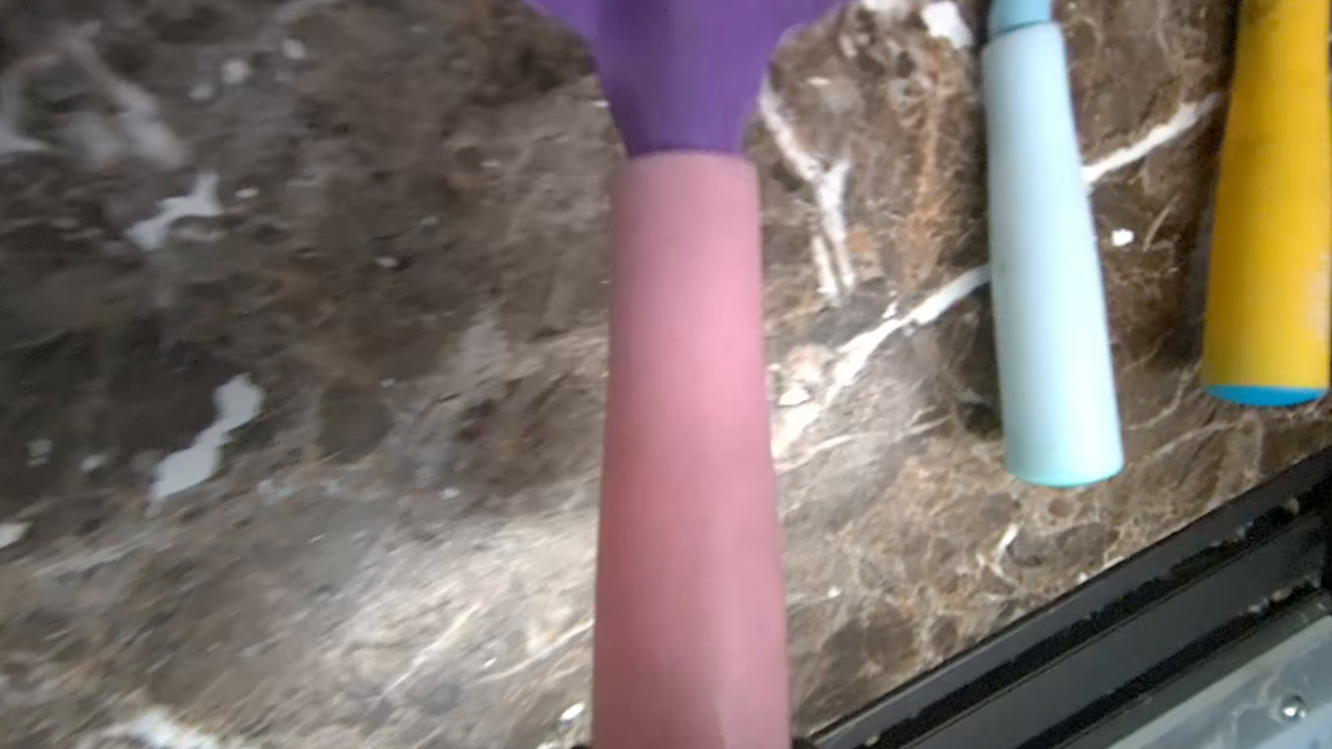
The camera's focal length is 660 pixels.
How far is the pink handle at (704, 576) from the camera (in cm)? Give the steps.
Real size ≈ 2.0 cm
Edges: (597, 576), (781, 576)
Size in the image = 781 − 597 = 184 px
Depth = focal length × real size / size in the image = 660 × 2.0 / 184 = 7.2 cm
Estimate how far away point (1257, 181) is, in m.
0.170
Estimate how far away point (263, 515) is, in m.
0.146
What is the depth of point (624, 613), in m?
0.072
